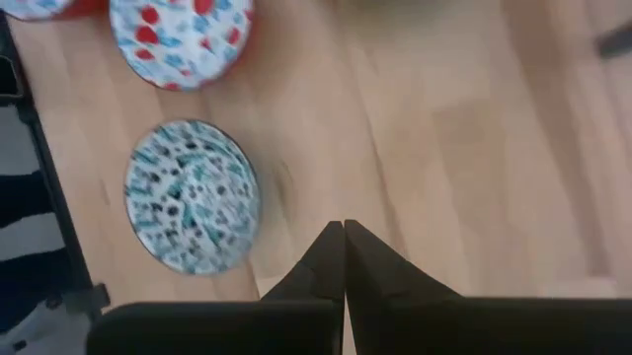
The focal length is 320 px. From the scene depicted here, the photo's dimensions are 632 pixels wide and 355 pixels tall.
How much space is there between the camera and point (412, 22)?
0.801ft

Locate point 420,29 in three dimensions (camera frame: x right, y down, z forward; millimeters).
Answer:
(82, -116, 244)

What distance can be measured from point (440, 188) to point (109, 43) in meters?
0.34

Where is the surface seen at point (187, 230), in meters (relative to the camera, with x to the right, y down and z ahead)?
(-0.110, 0.044, 0.277)

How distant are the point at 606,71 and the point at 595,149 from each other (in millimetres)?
54

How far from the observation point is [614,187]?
0.23 meters

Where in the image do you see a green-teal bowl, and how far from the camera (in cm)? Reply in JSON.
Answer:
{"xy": [190, 195], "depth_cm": 28.6}

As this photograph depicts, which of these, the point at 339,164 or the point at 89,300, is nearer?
the point at 339,164

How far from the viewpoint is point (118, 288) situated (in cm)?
34.2

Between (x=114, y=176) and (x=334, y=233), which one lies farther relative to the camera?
(x=114, y=176)

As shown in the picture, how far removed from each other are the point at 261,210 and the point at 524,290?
22.5 cm

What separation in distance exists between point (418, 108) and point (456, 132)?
3.5 centimetres

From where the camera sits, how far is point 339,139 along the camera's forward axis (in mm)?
268

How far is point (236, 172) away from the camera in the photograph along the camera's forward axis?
27.5 centimetres

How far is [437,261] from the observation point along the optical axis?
0.26 metres

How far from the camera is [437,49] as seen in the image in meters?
0.24

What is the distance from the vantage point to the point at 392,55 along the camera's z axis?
9.86 inches

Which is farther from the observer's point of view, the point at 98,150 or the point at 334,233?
the point at 98,150
